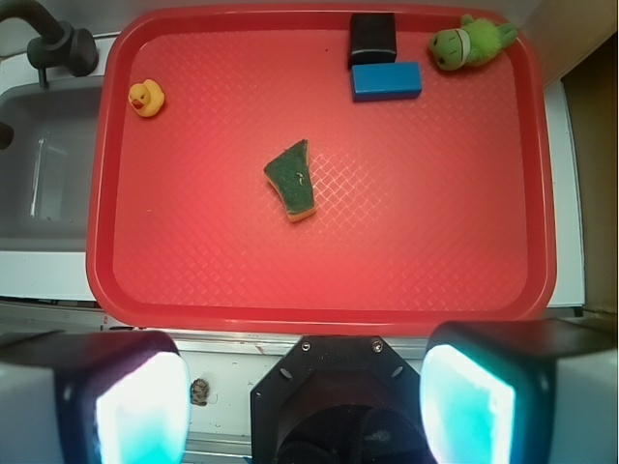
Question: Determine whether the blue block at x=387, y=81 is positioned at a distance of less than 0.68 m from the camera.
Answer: yes

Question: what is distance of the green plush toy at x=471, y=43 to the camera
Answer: 0.26 m

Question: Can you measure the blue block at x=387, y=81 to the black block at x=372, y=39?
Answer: 0.04 m

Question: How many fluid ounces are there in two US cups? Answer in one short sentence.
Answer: Two US cups hold 16 fluid ounces.

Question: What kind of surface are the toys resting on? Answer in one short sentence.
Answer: They are resting on a red tray with a textured base and rounded corners.

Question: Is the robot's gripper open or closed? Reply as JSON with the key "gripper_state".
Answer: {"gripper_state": "open"}

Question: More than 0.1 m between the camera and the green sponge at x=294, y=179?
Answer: yes

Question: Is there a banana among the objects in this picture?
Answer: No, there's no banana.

